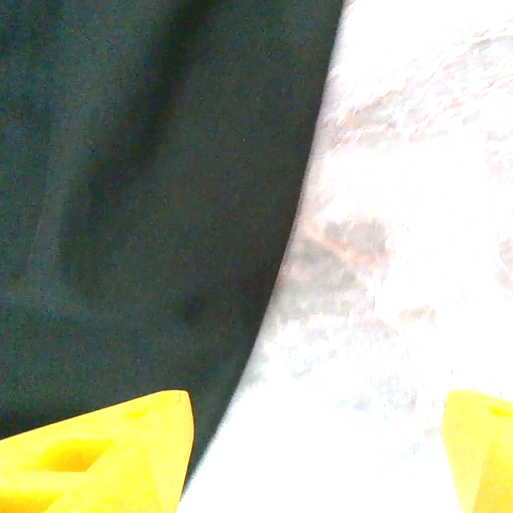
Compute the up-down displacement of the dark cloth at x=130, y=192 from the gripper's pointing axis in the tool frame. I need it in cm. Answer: up 2.7
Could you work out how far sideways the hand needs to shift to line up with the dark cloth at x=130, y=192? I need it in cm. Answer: left 6.6
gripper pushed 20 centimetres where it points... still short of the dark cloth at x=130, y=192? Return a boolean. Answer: False
